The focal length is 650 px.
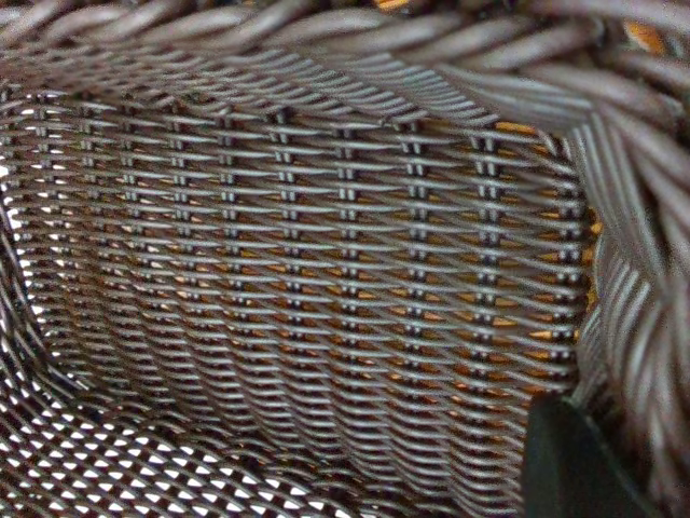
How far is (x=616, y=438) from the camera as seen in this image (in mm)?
107

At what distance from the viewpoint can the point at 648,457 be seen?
0.10 metres
